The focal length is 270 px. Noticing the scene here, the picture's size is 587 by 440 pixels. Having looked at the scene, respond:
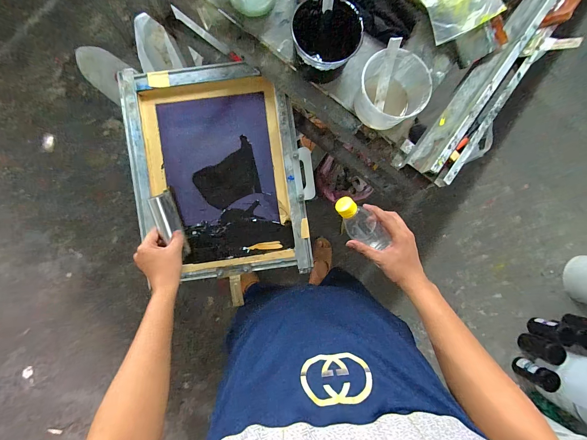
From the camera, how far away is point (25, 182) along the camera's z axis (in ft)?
4.23

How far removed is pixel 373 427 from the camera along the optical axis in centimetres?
21.7

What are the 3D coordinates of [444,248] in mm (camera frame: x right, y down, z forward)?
(819, 156, 1446)

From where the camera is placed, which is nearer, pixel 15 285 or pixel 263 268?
pixel 263 268

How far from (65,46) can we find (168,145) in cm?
136.7

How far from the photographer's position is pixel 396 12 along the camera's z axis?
56.5 centimetres

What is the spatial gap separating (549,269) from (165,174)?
80.83 inches

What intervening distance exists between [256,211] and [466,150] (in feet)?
1.58

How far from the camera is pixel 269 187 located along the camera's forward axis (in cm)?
66.9

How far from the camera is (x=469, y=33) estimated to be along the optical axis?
1.880 feet

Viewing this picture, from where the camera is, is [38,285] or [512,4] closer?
[512,4]

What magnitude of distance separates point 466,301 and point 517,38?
1.26 metres

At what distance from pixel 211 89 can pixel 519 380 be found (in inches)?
77.45

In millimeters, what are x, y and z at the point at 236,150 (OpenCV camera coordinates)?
(-143, -173, 662)

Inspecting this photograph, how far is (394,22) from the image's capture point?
1.861 ft

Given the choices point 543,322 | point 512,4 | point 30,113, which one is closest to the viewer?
point 512,4

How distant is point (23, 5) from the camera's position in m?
1.30

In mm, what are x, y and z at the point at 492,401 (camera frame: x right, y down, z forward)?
(248, 226, 332)

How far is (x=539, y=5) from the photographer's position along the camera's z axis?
24.55 inches

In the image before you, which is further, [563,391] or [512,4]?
[563,391]

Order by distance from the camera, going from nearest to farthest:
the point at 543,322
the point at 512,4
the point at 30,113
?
the point at 512,4 < the point at 30,113 < the point at 543,322

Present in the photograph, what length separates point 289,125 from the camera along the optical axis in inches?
25.31

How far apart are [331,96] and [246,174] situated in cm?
26.8
